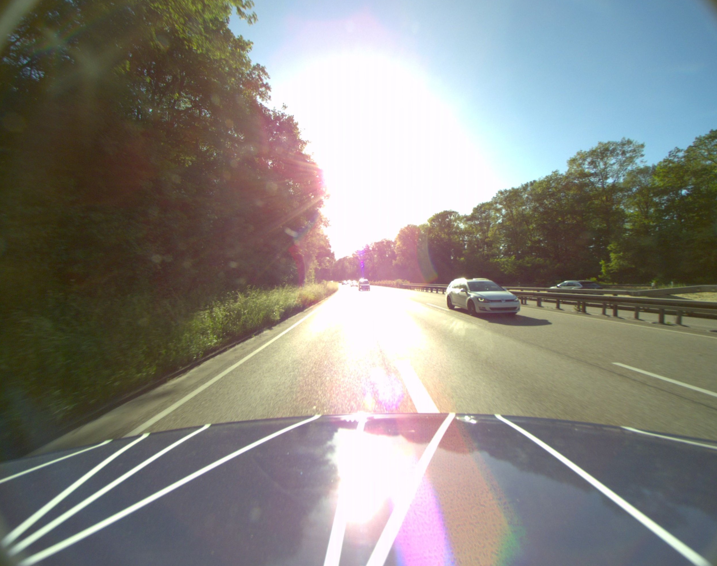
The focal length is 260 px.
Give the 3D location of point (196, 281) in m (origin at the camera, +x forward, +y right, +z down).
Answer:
(10.86, -6.65, -0.05)

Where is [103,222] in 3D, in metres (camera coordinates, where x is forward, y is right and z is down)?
(7.26, -6.93, -1.66)

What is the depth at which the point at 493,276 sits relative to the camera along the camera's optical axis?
61514 mm

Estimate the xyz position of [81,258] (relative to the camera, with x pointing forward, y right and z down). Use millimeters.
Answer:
(6831, -7074, -612)

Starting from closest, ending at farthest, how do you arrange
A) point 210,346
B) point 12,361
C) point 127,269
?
point 12,361 → point 210,346 → point 127,269

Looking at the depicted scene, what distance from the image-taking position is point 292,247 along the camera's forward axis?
24094mm

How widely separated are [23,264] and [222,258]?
24.9ft

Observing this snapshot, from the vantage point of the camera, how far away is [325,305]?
735 inches

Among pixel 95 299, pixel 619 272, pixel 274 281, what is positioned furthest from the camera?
pixel 619 272

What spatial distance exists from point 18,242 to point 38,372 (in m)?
4.47

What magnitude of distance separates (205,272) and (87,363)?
8570 mm

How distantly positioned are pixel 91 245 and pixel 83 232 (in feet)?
3.03

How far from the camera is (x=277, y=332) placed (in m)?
8.94

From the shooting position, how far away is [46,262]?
6163mm

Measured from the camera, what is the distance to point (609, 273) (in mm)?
41514

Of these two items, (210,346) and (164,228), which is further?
(164,228)

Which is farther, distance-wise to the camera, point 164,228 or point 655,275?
point 655,275

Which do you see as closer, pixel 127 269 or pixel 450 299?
pixel 127 269

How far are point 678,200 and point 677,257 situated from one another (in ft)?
54.2

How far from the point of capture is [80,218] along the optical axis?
274 inches

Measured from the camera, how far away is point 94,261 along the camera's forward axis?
696 cm

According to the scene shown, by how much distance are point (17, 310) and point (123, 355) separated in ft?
10.9

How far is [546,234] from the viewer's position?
60.4 meters
